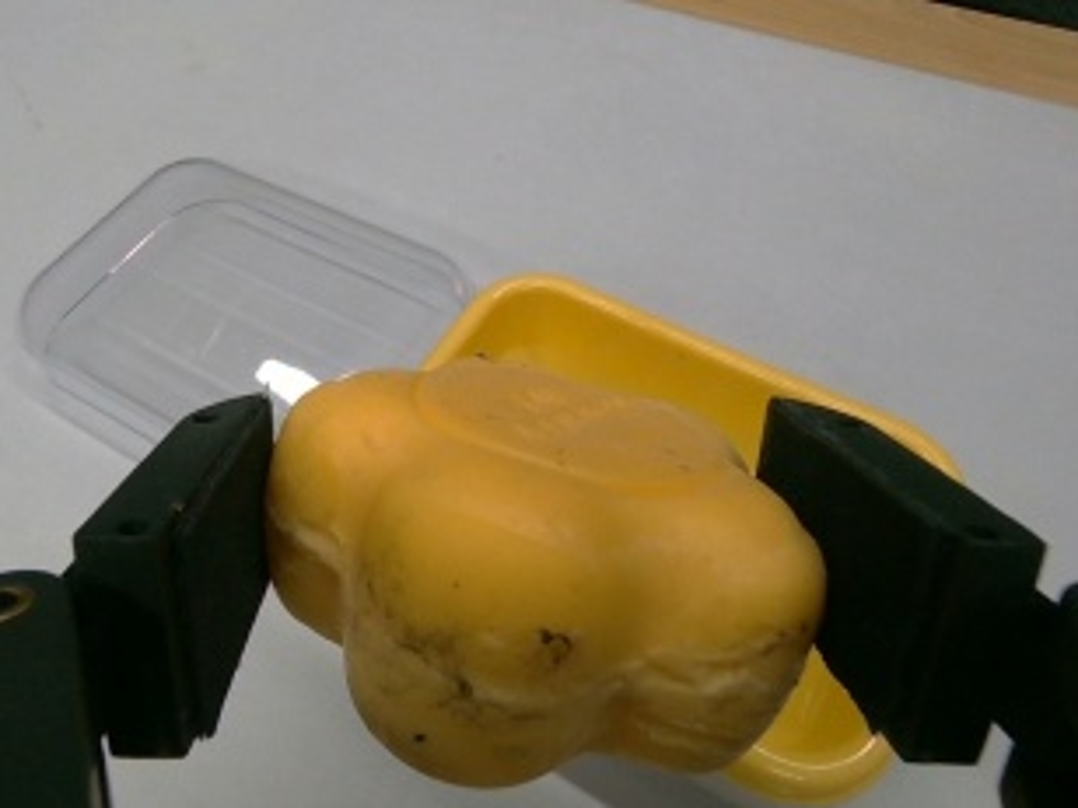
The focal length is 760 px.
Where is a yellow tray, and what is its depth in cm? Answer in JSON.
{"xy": [547, 323], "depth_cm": 21.4}
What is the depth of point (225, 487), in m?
0.078
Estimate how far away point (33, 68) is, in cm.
34.1
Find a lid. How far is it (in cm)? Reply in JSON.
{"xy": [232, 292], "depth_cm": 26.2}
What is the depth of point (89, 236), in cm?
28.2
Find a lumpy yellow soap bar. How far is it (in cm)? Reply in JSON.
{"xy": [547, 561], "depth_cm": 6.8}
